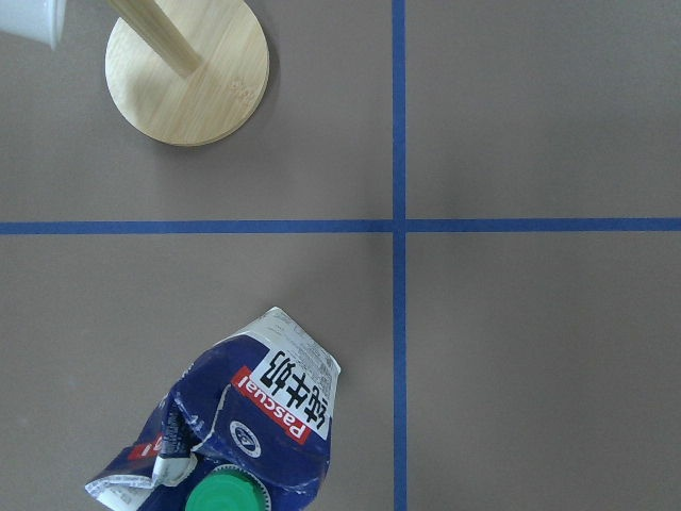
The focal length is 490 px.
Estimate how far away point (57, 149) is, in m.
0.395
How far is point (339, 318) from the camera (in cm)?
38.5
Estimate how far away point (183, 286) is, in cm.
39.0
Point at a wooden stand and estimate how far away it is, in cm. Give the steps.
Pixel: (187, 75)
Edges: (105, 72), (267, 72)
Span in the image = 267 - 105 = 162 px
Physical span ≈ 12.5 cm
Distance from the camera = focal length × physical span / span in the image = 490 × 12.5 / 162 = 37.8 cm
